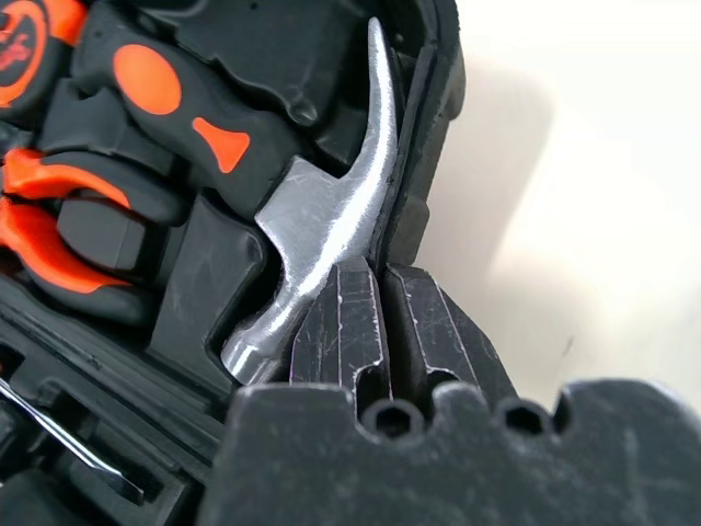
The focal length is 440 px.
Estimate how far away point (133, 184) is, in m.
0.144
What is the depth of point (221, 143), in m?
0.125
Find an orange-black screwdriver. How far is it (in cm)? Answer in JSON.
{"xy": [244, 147], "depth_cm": 11.9}
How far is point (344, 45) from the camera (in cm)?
11.1
